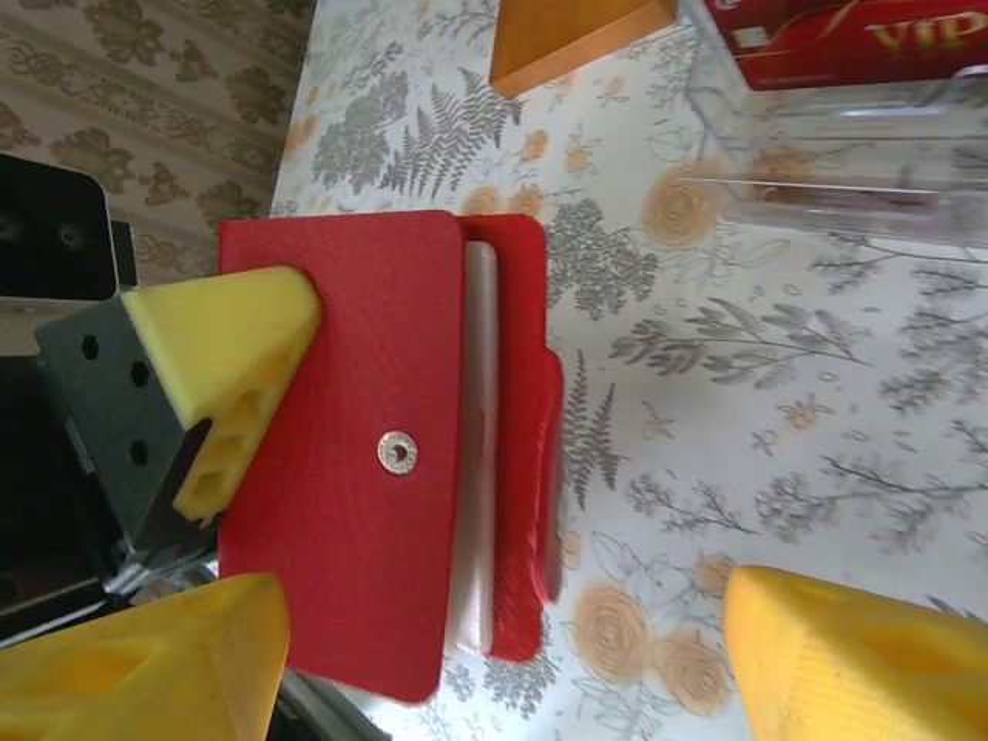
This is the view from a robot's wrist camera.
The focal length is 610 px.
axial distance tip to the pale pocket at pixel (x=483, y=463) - 40 millimeters
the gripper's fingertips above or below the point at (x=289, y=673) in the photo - above
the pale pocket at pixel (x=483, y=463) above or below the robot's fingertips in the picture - above
